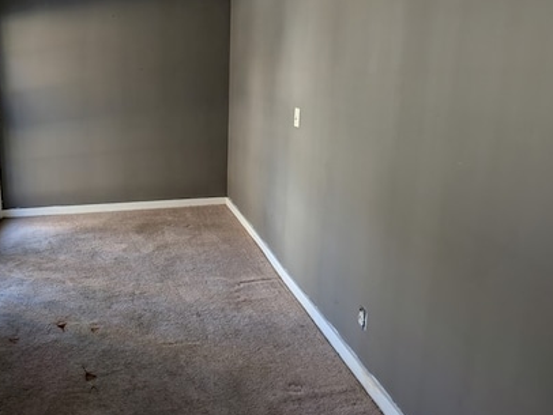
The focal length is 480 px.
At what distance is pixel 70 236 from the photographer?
4050 millimetres

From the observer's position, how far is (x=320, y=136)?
8.89 feet

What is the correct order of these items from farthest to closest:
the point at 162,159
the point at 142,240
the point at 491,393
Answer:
the point at 162,159 > the point at 142,240 > the point at 491,393

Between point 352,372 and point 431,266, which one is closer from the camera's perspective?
point 431,266

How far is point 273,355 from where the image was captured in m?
2.59

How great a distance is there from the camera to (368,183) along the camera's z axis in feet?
7.39

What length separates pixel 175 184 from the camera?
4888 millimetres

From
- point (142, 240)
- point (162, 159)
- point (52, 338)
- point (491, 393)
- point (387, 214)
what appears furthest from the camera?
point (162, 159)

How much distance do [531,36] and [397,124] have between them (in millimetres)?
697

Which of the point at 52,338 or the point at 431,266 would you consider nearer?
the point at 431,266

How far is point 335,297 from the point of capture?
2659mm

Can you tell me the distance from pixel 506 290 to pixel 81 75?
400 centimetres

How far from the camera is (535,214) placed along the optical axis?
137 cm

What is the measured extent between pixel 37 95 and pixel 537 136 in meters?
4.16

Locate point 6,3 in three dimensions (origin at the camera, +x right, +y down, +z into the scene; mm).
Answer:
(-2335, -1763, 3900)

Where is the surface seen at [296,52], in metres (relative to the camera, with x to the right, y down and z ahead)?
(0.12, -0.97, 2.96)

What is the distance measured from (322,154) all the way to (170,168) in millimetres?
2486

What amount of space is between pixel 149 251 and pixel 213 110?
1.68 meters

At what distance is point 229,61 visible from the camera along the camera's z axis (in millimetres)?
4653

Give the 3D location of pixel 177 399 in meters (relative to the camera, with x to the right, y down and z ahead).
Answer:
(-0.45, 0.86, 2.23)

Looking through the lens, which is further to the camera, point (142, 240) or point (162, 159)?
point (162, 159)

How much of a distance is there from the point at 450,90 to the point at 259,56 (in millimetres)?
2309

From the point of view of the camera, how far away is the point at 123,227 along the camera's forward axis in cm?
431
